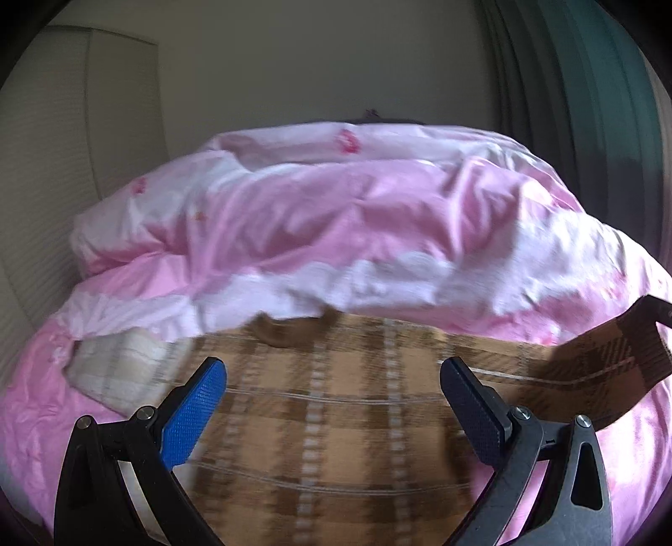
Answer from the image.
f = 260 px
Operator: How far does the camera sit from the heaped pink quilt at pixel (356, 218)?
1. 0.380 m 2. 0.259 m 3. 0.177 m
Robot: 1.
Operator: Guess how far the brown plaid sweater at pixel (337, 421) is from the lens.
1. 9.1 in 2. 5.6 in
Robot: 1.
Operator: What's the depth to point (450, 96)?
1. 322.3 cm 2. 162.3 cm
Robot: 2.
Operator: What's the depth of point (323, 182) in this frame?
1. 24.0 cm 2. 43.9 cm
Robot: 2.
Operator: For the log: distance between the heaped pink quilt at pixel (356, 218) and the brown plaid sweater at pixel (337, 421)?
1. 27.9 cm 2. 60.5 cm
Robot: 1.
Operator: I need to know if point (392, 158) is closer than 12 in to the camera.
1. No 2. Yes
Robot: 1.
